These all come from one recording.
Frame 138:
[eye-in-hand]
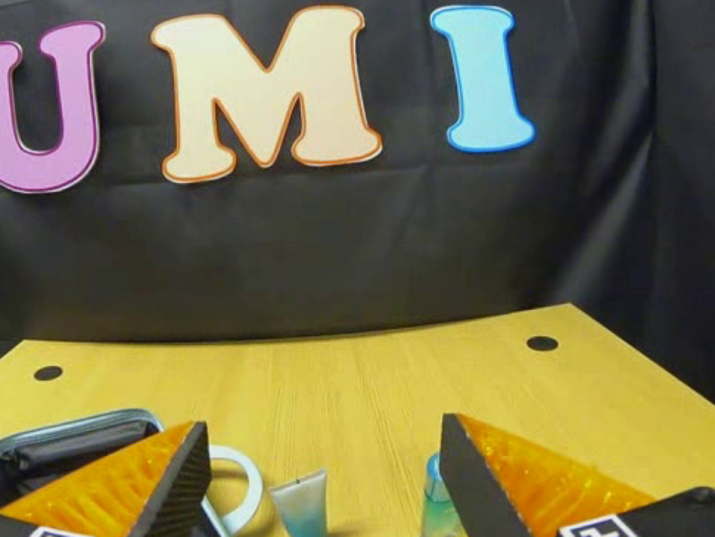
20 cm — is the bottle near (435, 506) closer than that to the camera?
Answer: no
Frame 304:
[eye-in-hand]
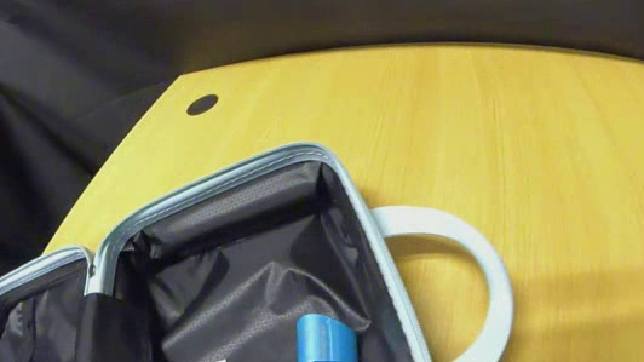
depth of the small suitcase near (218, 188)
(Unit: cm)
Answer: about 33.6 cm
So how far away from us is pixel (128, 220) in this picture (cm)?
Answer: about 33.0 cm
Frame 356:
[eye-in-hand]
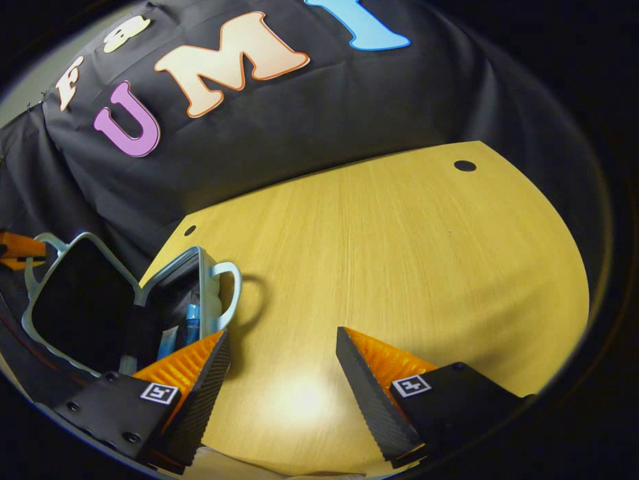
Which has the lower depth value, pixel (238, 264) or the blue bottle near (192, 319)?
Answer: the blue bottle near (192, 319)
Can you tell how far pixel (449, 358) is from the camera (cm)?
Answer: about 20.4 cm
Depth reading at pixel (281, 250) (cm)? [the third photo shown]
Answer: about 45.3 cm
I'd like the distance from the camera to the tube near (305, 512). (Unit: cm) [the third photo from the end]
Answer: about 35.4 cm
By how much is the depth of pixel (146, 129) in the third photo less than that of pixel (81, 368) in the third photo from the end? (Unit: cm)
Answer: 26.2 cm
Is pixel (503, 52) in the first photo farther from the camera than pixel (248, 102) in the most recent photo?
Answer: yes
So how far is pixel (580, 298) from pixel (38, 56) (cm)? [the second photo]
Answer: about 98.4 cm
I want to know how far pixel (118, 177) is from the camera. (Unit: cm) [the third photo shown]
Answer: about 58.6 cm
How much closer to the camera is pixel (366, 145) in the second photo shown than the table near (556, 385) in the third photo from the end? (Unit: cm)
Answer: 22.3 cm
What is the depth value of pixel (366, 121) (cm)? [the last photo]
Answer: about 51.3 cm
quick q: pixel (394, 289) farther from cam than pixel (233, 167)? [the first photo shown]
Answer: yes
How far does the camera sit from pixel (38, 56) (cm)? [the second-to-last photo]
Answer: about 64.2 cm
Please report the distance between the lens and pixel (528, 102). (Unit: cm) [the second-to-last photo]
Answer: about 43.5 cm
